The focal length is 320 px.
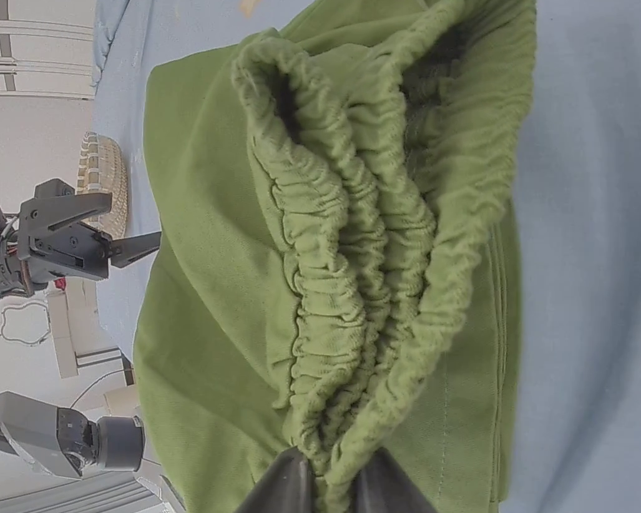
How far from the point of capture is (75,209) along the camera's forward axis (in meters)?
0.21

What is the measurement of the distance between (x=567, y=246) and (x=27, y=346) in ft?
12.47

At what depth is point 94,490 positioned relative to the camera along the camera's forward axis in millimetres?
2116

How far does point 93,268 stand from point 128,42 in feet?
2.10

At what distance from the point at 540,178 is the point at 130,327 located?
69.8cm

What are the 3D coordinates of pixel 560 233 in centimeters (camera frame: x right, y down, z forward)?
(8.0, -0.9, 9.3)

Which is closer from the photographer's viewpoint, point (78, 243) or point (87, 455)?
point (78, 243)

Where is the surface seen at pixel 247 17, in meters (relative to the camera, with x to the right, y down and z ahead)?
(-0.058, -0.192, 0.225)

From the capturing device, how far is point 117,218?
1.561 ft

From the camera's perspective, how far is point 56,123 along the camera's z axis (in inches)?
77.37

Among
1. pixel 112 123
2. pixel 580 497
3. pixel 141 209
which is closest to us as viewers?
pixel 580 497

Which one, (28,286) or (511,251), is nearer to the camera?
(511,251)

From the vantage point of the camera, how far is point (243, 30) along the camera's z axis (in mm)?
230

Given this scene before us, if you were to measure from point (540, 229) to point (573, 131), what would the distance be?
0.04m

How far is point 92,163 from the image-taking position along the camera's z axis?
0.43 meters

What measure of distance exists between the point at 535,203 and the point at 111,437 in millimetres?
546

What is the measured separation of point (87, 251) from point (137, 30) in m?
0.54

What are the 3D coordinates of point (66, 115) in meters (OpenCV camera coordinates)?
(-1.933, -1.114, 1.992)

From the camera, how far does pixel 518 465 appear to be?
0.324ft

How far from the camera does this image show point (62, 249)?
24.0 centimetres

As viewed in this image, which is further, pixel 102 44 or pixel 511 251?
pixel 102 44

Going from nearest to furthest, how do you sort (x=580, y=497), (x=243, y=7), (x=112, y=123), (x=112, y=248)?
(x=580, y=497), (x=243, y=7), (x=112, y=248), (x=112, y=123)

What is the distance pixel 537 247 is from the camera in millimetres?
98
